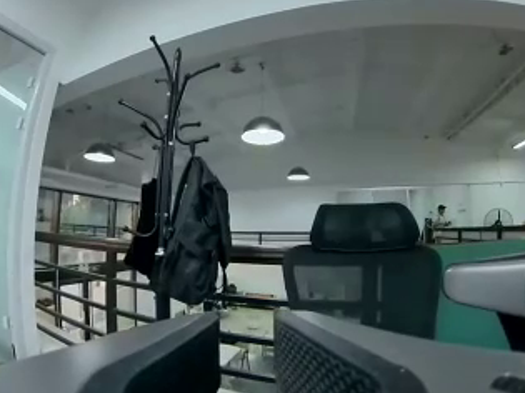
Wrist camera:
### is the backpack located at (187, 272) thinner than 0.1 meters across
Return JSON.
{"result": false}

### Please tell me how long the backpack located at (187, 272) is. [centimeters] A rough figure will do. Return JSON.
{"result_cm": 36}

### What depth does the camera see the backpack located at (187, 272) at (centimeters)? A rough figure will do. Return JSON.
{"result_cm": 63}

